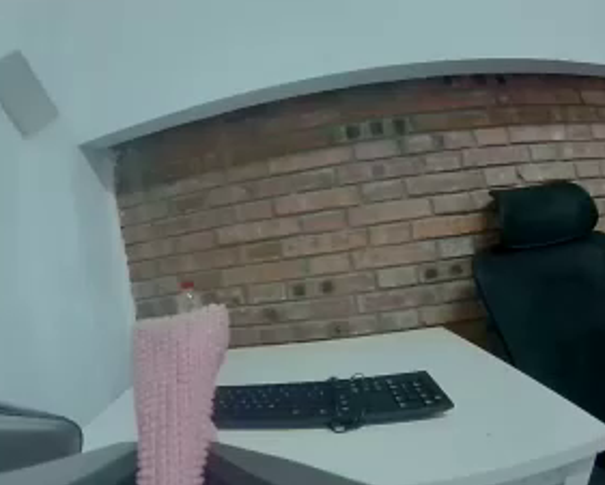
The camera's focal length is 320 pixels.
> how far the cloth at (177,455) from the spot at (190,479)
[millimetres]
8 mm.
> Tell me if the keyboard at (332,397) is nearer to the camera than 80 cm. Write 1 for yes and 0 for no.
1
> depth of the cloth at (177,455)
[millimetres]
67 mm.
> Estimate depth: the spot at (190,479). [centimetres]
6.7 cm.
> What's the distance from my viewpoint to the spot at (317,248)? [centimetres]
94.4 cm.
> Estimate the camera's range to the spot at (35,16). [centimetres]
77.7 cm.
